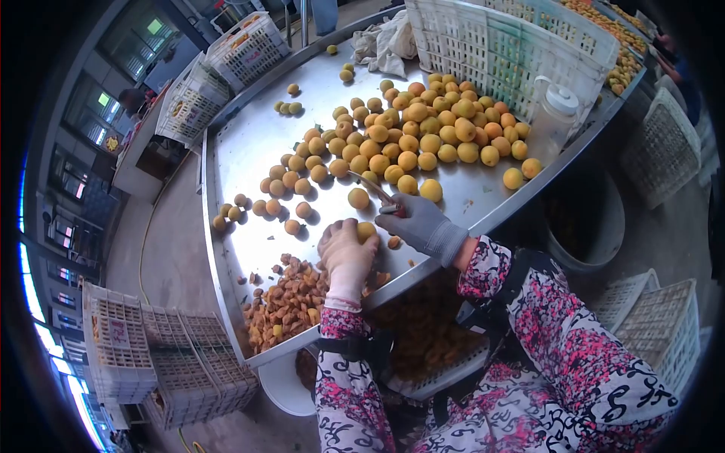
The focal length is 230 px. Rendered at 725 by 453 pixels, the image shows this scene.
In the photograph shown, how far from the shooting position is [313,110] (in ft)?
2.126

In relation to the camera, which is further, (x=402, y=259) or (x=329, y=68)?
(x=329, y=68)

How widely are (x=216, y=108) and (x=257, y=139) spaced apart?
0.451 meters

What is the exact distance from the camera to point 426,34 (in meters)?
0.442

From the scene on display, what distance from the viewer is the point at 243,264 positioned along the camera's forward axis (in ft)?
1.770

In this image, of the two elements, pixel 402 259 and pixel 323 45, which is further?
pixel 323 45

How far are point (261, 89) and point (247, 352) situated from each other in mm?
998

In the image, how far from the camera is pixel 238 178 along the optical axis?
64.9 centimetres

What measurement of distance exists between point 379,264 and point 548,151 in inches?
18.09

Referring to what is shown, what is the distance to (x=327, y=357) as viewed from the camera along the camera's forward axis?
285 mm

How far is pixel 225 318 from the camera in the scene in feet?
1.452

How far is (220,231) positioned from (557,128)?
0.869 meters

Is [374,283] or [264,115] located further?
[264,115]

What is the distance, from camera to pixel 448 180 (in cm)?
46.9

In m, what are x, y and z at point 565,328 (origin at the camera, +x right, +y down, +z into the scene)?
(0.228, 0.122, 0.186)

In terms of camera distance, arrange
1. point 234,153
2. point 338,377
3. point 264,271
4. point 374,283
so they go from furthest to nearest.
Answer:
point 234,153 → point 264,271 → point 374,283 → point 338,377

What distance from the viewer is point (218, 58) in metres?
0.590

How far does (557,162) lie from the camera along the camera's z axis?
348 millimetres

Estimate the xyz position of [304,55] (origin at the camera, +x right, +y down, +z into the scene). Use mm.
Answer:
(-316, -778, 794)

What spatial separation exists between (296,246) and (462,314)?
0.390 m

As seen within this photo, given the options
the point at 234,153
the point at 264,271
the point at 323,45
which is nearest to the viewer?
the point at 264,271

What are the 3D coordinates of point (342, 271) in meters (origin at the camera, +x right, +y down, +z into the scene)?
(-0.050, 0.069, 0.354)

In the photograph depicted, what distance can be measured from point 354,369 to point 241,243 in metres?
0.475
